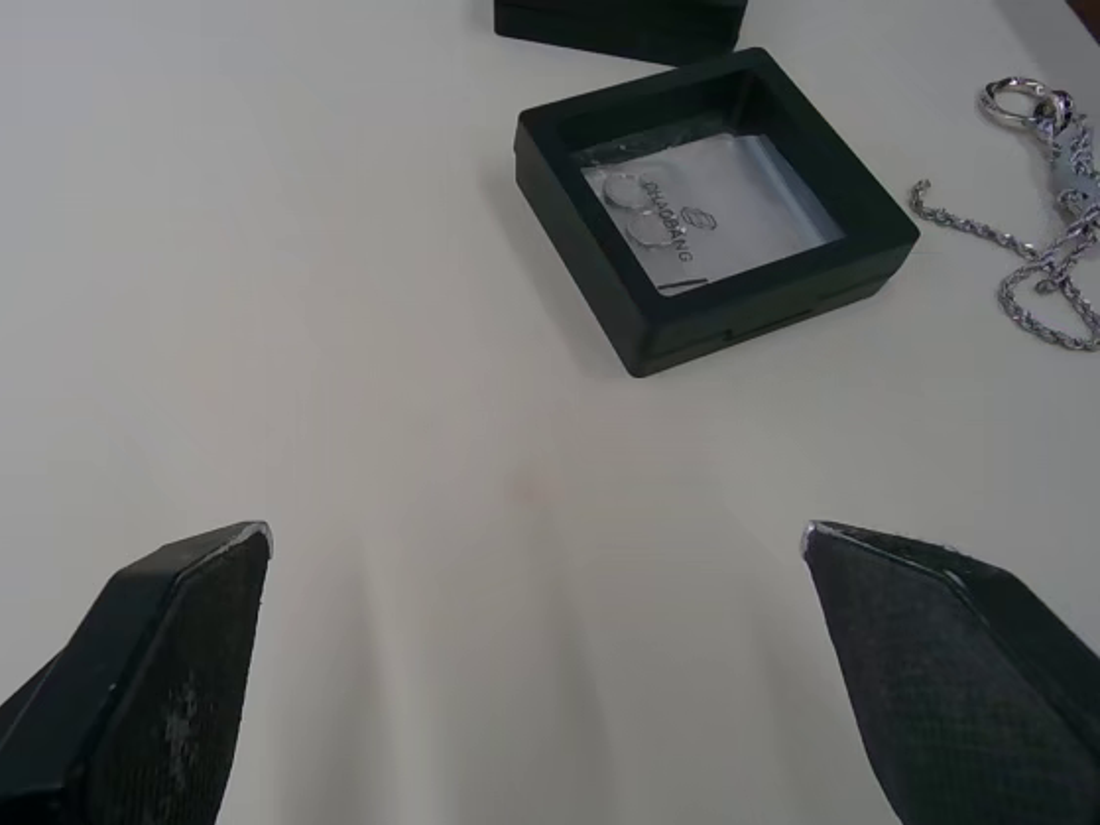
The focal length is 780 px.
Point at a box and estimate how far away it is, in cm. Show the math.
Position in the image: (713, 217)
Edges: (560, 252), (849, 150)
Span in the image = √((849 - 560)² + (252 - 150)²) = 306 px
Actual span ≈ 7.3 cm
Depth = focal length × actual span / span in the image = 780 × 7.3 / 306 = 18.6 cm
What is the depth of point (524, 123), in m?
0.184
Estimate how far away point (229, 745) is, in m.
0.084
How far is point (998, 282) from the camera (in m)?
0.191
